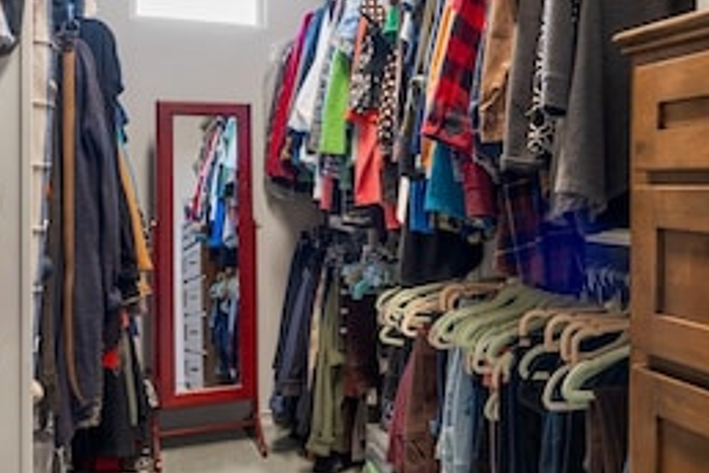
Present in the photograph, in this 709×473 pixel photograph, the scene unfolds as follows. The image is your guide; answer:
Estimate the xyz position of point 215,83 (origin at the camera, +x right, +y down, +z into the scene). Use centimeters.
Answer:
(-58, -69, 353)

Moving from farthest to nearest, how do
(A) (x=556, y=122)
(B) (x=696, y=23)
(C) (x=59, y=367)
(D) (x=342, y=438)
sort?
(D) (x=342, y=438), (C) (x=59, y=367), (A) (x=556, y=122), (B) (x=696, y=23)

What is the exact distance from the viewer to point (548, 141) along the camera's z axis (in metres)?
1.31

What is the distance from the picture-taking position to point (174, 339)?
3463mm

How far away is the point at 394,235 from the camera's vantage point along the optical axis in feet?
7.89

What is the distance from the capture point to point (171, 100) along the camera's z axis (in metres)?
3.46

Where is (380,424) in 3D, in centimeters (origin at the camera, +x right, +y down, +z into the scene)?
(12, 69, 291)

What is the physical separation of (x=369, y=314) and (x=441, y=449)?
41.4 inches

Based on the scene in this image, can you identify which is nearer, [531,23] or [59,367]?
[531,23]

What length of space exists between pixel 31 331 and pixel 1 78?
0.59 metres

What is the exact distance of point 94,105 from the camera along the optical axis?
2.43m

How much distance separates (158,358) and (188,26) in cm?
143

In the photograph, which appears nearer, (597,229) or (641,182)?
(641,182)

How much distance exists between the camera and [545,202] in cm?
164

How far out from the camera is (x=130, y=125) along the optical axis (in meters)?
3.46

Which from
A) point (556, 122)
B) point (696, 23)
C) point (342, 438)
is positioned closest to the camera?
point (696, 23)

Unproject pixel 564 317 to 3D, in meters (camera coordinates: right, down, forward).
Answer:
(0.43, 0.16, 1.50)

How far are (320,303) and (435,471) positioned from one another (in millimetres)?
1170

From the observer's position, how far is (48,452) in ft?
7.37

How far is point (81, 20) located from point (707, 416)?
2.39 m

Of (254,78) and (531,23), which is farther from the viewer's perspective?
(254,78)

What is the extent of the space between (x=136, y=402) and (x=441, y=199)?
178 centimetres

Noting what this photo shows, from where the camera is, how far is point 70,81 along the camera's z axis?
2.36m
